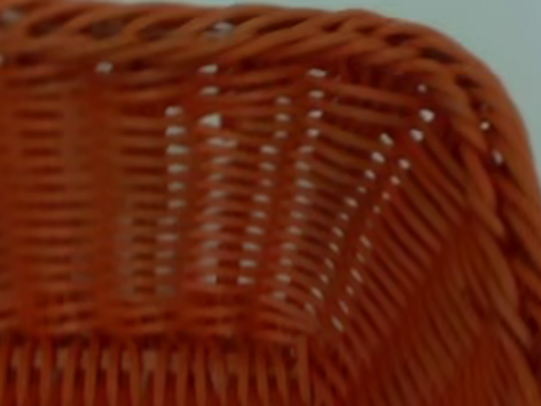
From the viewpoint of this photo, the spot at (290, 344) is 298 millimeters away.
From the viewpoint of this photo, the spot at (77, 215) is 262 millimeters away.
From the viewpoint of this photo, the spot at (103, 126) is 243 millimeters away.
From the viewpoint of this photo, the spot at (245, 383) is 289 millimeters away.
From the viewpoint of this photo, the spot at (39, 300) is 280 millimeters away.
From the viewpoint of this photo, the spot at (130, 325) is 290 millimeters away.
